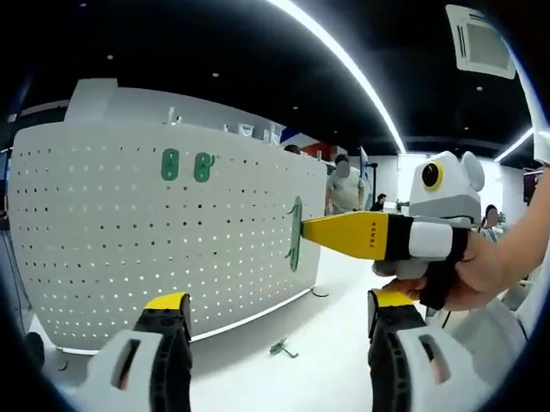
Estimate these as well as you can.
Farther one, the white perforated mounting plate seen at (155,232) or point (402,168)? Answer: point (402,168)
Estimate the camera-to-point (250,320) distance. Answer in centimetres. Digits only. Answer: 35
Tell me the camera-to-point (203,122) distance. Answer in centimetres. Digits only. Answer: 252
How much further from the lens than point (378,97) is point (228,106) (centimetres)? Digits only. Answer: 73
